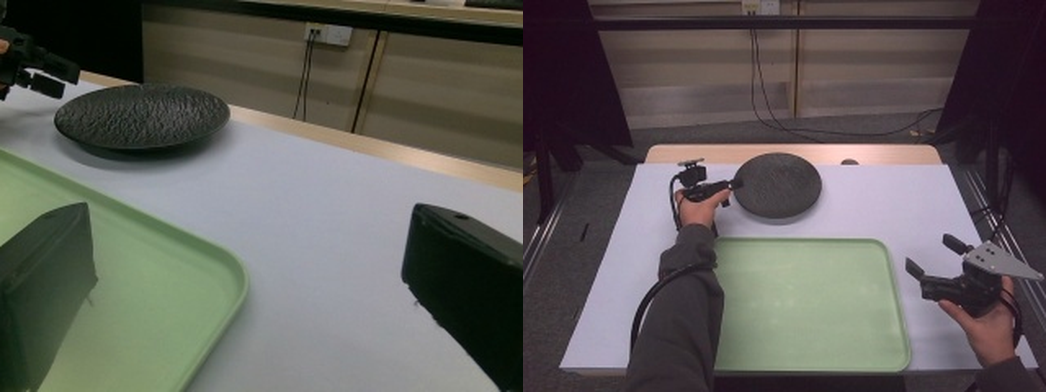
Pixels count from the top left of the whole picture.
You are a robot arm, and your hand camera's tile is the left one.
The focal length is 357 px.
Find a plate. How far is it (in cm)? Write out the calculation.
Position in the image: (141, 115)
Opposite edges: (54, 116), (229, 116)
Apparent span = 229 - 54 = 175 px
Physical span: about 20.6 cm
Distance = focal length * physical span / apparent span = 357 * 20.6 / 175 = 42.0 cm
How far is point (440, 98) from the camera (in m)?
1.307
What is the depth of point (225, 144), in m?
0.417
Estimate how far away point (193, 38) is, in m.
1.643
